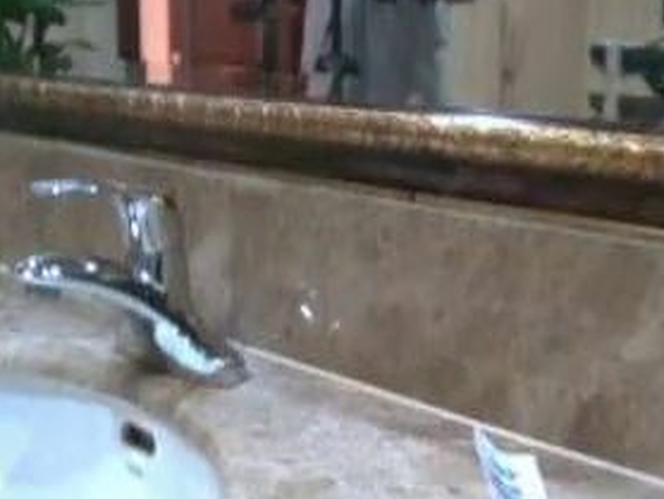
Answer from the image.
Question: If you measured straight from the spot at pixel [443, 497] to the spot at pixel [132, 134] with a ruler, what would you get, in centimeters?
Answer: 49.8 cm

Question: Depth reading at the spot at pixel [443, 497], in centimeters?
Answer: 49.6 cm

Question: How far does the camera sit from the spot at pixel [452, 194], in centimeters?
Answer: 59.3 cm

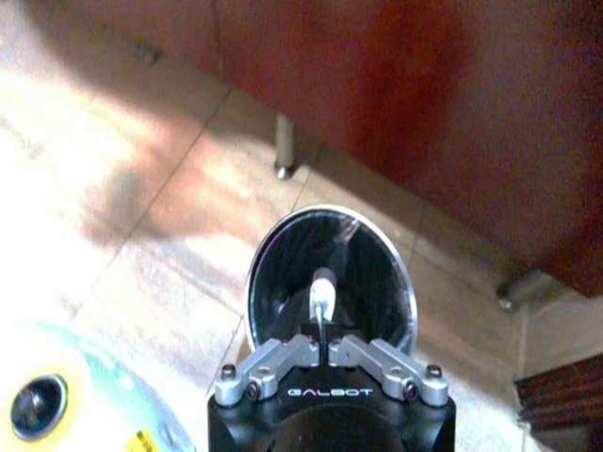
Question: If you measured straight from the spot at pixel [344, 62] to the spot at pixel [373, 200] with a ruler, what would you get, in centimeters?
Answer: 37.2 cm

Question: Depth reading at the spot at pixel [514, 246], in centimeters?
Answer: 57.4 cm

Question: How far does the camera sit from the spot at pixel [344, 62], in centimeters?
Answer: 52.1 cm

